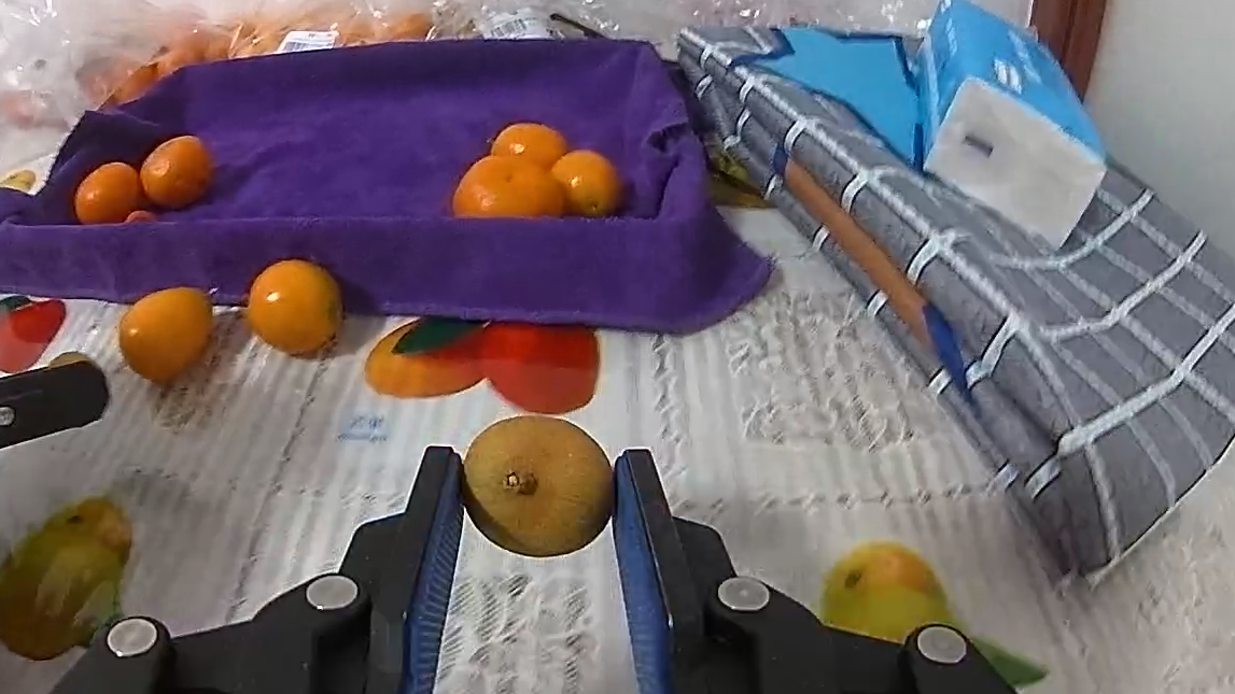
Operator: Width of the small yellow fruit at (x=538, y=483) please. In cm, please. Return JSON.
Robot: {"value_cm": 2.5}
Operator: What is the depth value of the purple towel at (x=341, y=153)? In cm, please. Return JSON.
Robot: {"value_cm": 34.8}
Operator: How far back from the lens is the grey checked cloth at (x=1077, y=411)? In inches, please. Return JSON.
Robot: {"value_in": 5.8}
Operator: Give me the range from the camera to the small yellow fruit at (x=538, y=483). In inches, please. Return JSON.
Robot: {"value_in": 4.3}
